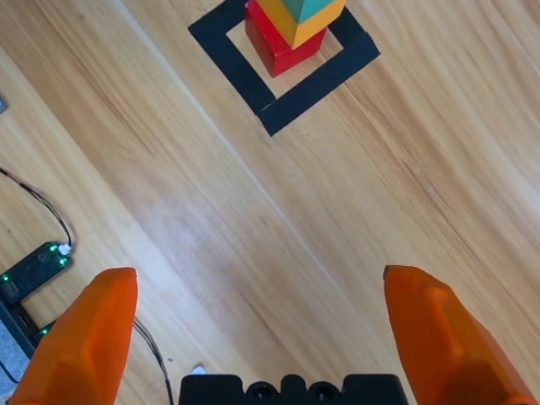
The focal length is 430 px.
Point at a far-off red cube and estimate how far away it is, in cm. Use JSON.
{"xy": [279, 57], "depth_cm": 28.5}
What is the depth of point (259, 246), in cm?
32.7
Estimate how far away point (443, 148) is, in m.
0.322
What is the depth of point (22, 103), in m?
0.320
